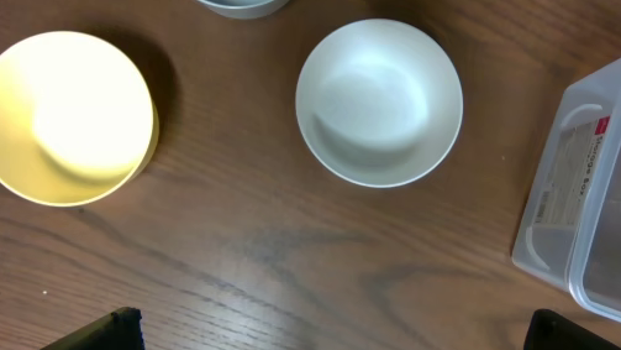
Does the yellow bowl at (63, 113) appear on the right-hand side relative to the gripper?
Answer:
nope
Does the white bowl at (379, 94) appear on the right-hand side relative to the gripper?
Answer:
yep
Robot, how far forward along the gripper's pointing direction is the white bowl at (379, 94) from your fingertips (centimeters)?
Answer:
25.7
Still short of the yellow bowl at (63, 113) after the jaws advance 40 cm straight ahead?
Answer:
nope
